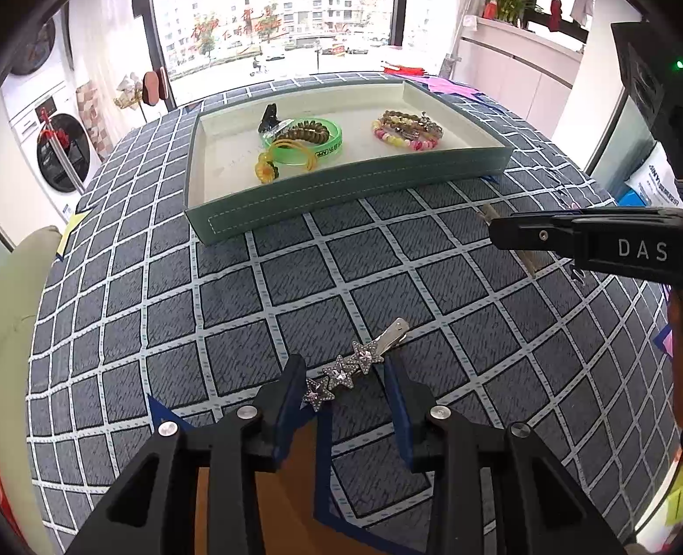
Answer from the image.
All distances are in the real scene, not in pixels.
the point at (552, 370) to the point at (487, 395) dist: 2.1 inches
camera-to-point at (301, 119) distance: 9.5 inches
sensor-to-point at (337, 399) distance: 4.7 inches
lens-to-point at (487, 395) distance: 4.6 inches
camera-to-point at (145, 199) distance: 8.3 inches
